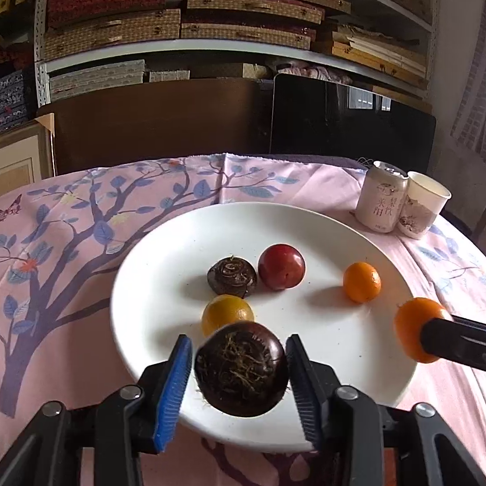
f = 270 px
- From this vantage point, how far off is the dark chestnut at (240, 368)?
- ~9.9 cm
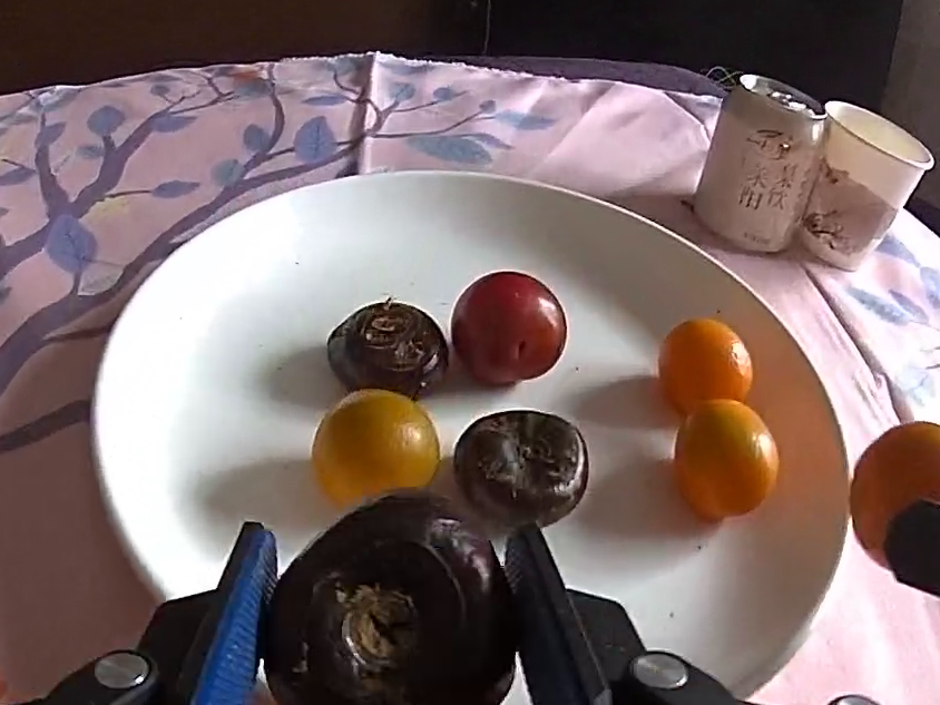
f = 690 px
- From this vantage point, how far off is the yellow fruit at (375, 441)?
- ~18.7 cm
